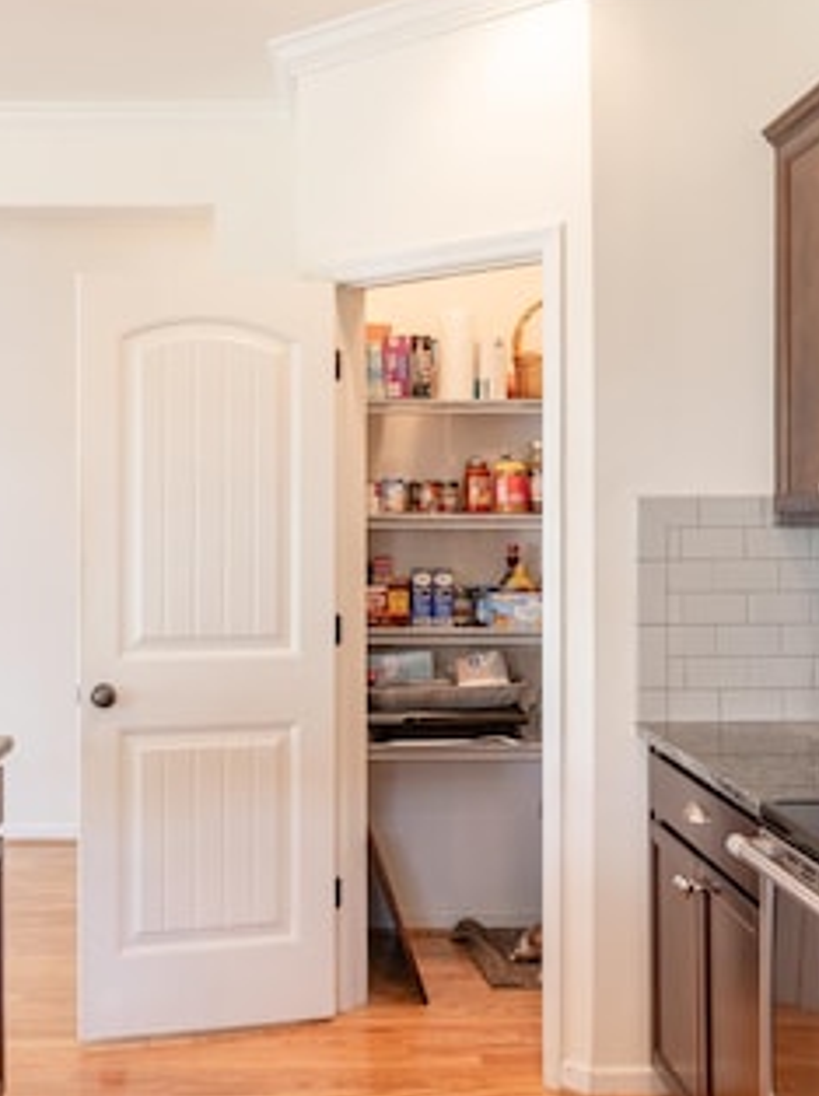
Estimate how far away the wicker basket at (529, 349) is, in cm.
412.3
